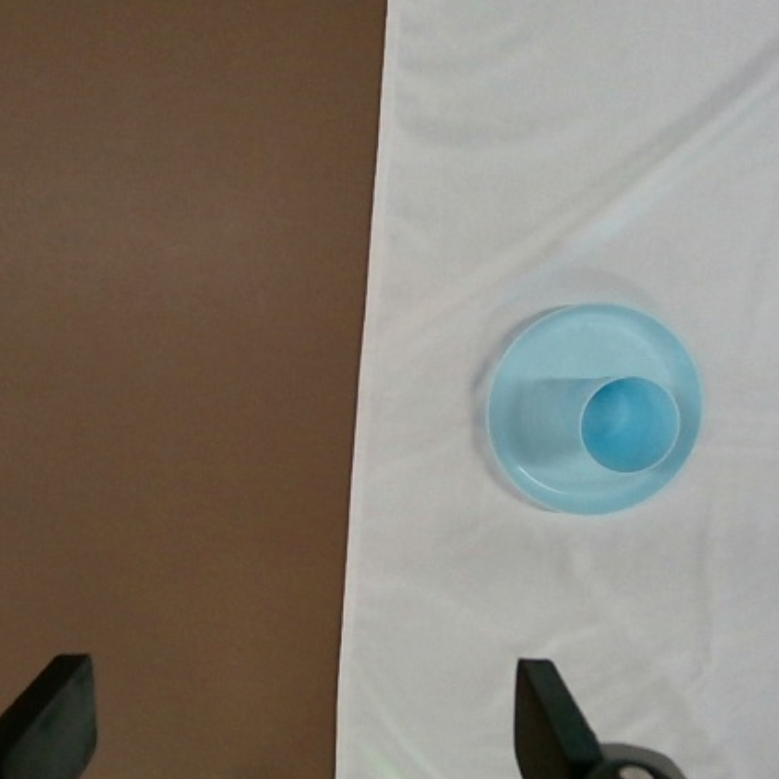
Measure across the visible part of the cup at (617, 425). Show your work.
Actual size: about 13.0 cm
Endpoints: (519, 425), (680, 425)
Apparent size = 680 - 519 = 161 px
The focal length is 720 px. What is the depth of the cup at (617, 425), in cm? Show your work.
Distance = focal length * actual size / apparent size = 720 * 13.0 / 161 = 58.1 cm
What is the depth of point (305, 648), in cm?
67.5
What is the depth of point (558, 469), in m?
0.64
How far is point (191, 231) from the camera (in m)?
0.62
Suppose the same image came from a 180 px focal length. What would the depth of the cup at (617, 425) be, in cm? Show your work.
Distance = focal length * actual size / apparent size = 180 * 13.0 / 161 = 14.5 cm
